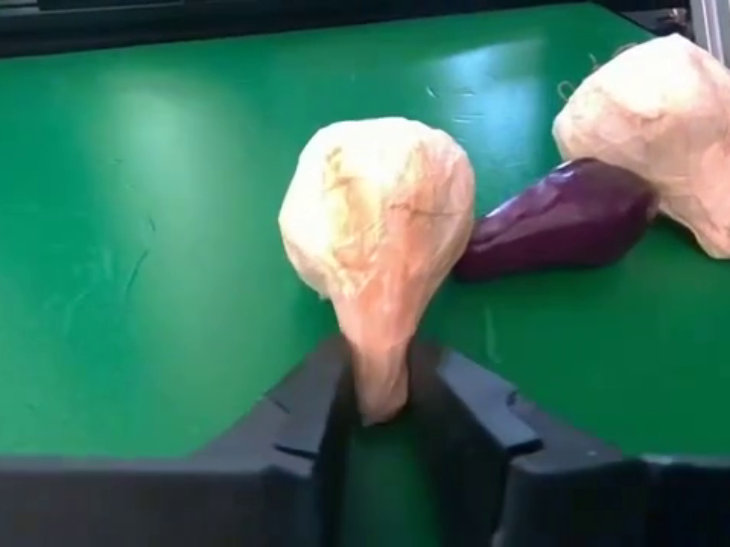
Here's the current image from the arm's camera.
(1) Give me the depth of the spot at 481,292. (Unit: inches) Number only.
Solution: 5
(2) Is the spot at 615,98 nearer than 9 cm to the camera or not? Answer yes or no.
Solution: no
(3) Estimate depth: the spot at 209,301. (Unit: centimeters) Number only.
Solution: 13
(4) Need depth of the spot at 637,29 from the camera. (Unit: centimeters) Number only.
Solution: 29
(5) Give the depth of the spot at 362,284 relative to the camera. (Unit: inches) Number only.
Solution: 4
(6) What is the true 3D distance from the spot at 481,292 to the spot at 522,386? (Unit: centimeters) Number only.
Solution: 3
